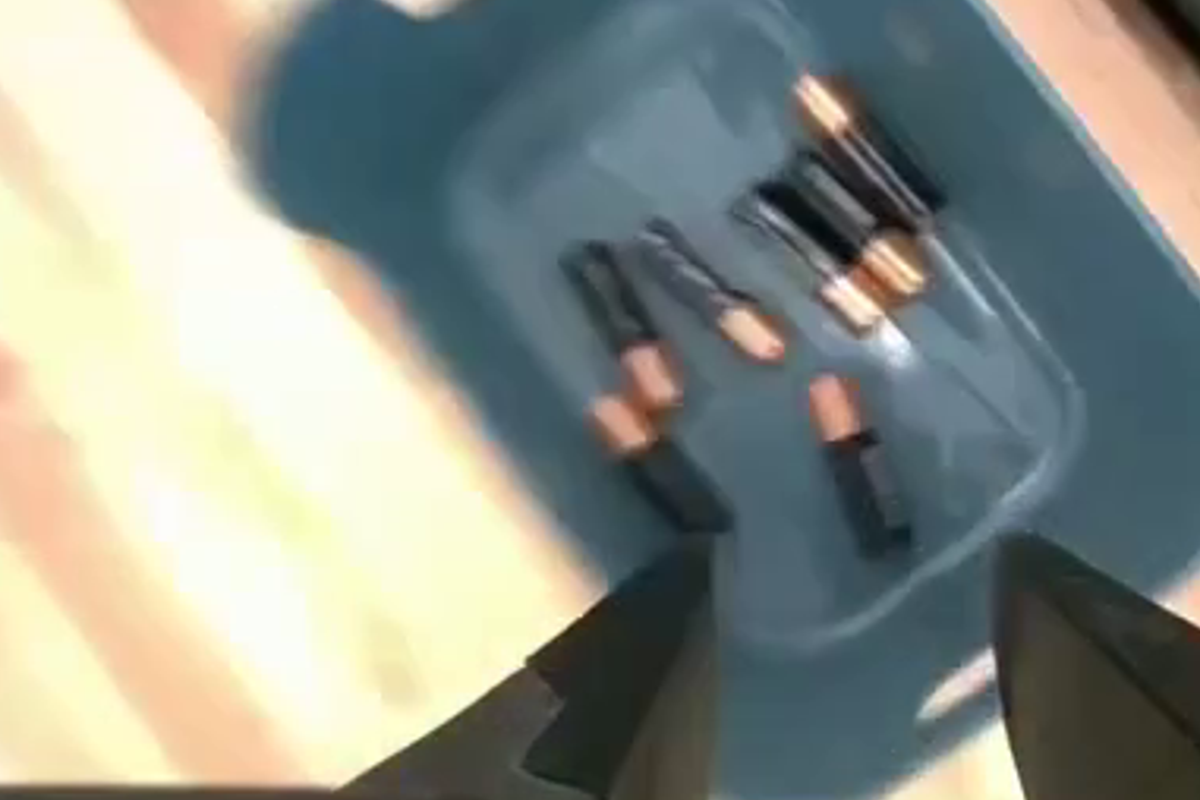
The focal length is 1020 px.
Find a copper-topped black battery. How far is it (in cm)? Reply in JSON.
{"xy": [590, 262], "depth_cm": 27.4}
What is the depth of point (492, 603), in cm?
28.8
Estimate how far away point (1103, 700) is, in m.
0.07
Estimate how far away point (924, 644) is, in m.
0.24
